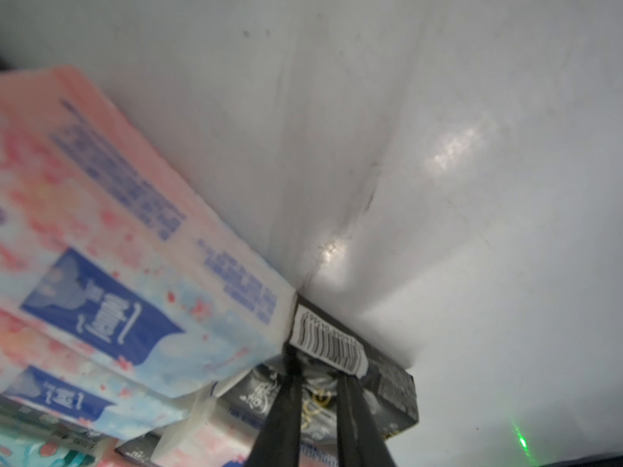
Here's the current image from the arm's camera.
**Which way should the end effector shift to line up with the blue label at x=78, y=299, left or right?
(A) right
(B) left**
(B)

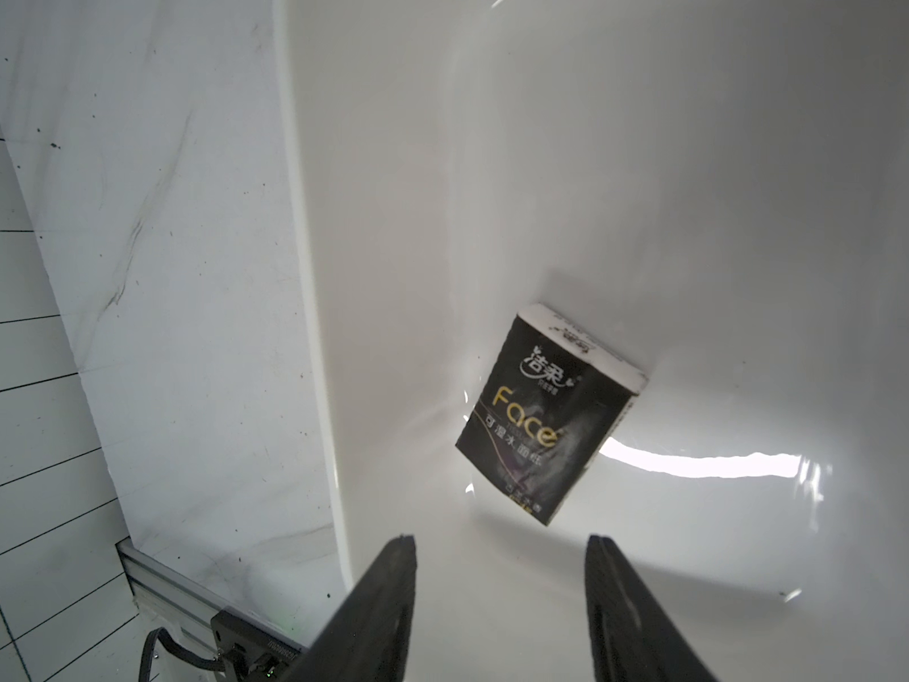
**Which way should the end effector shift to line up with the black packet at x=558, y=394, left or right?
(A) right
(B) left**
(A)

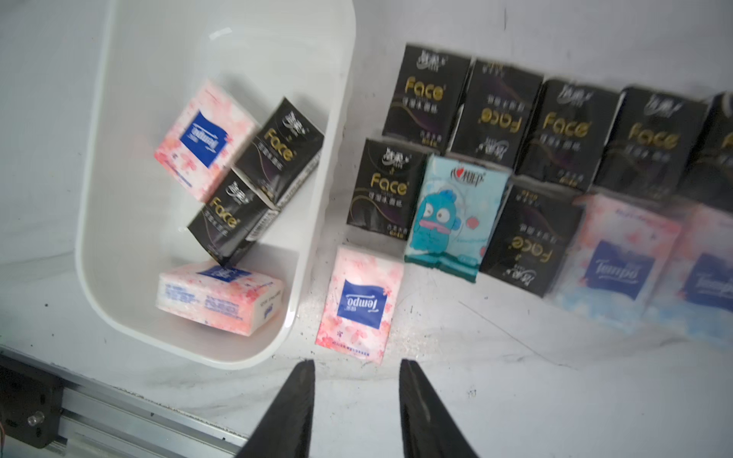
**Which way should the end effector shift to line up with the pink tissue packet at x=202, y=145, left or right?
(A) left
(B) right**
(A)

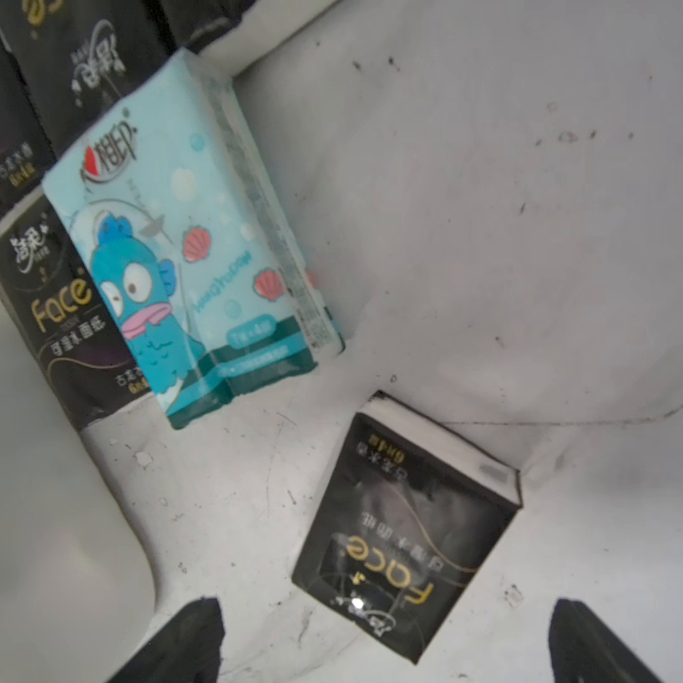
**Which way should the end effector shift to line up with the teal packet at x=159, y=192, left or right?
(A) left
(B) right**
(A)

